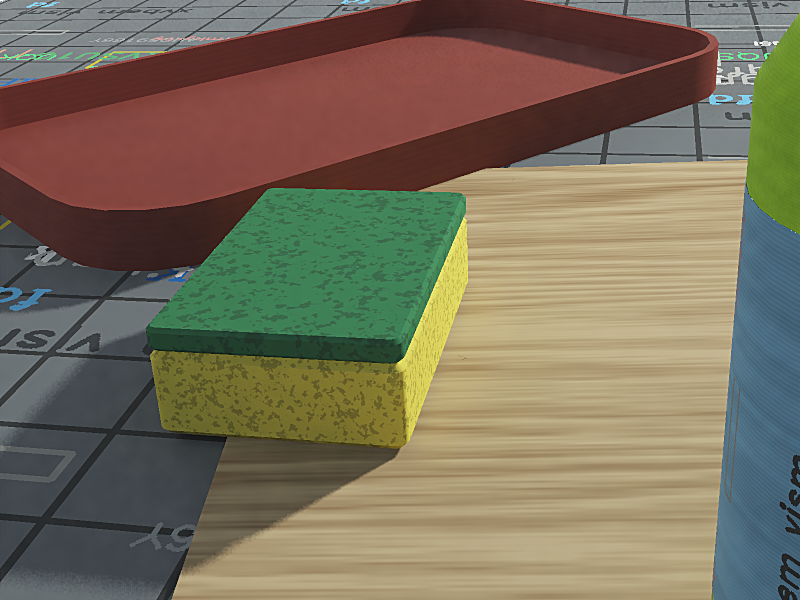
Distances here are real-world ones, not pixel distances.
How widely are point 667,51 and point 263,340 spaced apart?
1.171 feet

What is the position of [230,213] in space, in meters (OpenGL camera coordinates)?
(-0.054, 0.028, -0.365)

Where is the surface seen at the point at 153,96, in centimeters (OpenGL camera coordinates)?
(-11.7, 9.6, -54.2)

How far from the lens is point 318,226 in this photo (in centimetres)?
30.9

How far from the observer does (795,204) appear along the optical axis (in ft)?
0.47

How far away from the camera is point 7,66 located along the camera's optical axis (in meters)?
0.63

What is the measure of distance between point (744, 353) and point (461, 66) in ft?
1.38

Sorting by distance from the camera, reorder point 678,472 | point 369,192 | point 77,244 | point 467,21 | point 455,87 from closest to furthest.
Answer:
1. point 678,472
2. point 369,192
3. point 77,244
4. point 455,87
5. point 467,21

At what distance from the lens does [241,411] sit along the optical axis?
0.862 ft

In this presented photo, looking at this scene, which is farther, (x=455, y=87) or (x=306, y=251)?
(x=455, y=87)

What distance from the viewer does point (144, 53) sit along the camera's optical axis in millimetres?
637

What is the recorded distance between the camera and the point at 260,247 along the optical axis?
298 mm

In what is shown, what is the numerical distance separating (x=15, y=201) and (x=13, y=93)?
12.4 cm

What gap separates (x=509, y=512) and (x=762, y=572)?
0.08 metres

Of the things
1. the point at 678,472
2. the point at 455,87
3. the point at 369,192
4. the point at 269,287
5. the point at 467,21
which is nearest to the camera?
the point at 678,472

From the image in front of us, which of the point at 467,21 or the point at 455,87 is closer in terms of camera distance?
the point at 455,87

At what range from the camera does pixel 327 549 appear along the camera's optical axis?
9.02 inches

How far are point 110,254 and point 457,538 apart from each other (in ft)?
0.59

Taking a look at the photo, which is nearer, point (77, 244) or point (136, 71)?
point (77, 244)

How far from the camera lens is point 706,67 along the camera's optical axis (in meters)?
0.50

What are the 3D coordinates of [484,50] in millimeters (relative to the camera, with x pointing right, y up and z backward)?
(43, 128, -590)

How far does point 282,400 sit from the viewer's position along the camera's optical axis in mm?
259

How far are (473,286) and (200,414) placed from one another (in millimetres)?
103
